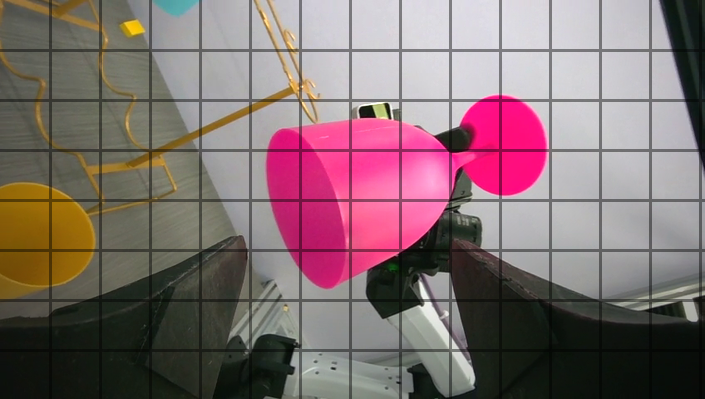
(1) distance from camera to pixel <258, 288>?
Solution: about 812 mm
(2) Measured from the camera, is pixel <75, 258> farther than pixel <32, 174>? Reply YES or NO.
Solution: NO
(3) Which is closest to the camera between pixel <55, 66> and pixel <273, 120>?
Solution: pixel <55, 66>
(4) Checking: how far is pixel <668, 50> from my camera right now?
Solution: about 646 mm
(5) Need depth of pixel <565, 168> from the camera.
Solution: about 720 mm
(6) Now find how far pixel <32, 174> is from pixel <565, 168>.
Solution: about 875 mm
